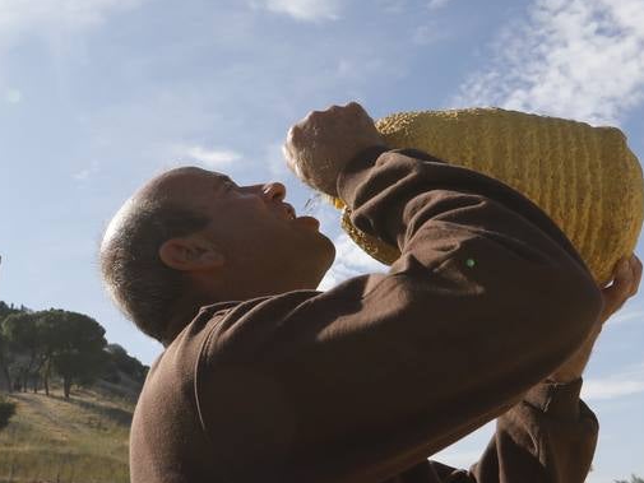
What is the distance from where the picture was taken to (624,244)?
65.4 inches

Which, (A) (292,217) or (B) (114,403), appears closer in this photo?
(A) (292,217)

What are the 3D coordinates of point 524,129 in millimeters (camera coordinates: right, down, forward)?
(317, -177, 1604)

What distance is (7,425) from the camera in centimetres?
4684

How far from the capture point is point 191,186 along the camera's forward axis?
5.14 ft

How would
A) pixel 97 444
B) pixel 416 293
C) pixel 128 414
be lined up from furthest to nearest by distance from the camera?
1. pixel 128 414
2. pixel 97 444
3. pixel 416 293

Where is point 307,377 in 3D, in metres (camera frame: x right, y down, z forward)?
(-0.02, 0.16, 1.17)

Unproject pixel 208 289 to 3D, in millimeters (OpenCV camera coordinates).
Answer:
(-174, 74, 1517)

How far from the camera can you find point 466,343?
114cm

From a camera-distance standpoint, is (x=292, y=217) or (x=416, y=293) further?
(x=292, y=217)

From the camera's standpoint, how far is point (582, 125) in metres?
1.65

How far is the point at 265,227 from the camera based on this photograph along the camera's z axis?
1541mm

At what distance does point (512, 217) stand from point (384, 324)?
209 mm

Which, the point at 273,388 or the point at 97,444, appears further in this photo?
the point at 97,444

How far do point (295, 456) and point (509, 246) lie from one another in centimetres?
34

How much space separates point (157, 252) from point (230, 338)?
374 millimetres

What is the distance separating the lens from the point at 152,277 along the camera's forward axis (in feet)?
5.06

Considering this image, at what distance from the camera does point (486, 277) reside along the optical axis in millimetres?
1148

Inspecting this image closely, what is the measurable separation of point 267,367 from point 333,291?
124 mm

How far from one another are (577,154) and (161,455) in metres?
0.79

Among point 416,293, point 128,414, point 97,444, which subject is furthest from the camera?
point 128,414

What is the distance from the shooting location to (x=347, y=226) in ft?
5.45

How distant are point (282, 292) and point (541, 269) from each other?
491 millimetres
